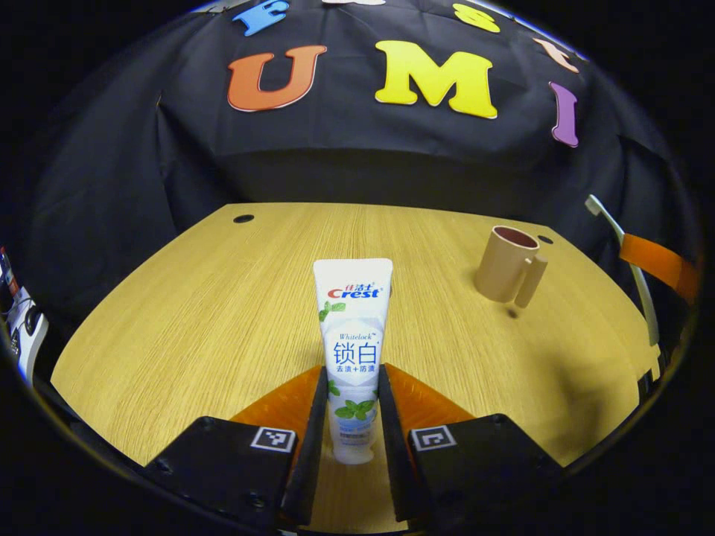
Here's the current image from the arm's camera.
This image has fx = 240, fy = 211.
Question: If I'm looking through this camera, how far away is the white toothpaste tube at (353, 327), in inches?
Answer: I'd say 4.5 inches.

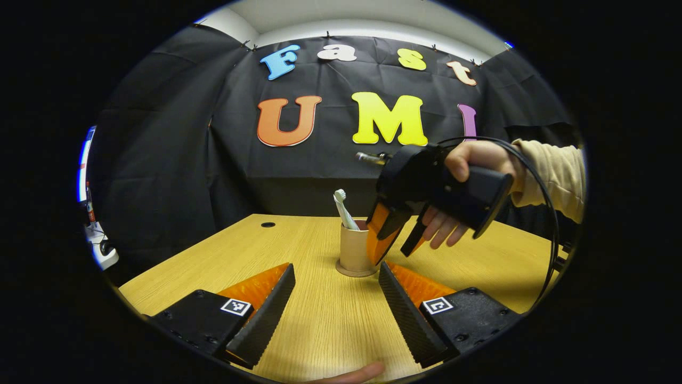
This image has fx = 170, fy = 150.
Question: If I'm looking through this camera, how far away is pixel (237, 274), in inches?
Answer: I'd say 9.4 inches.

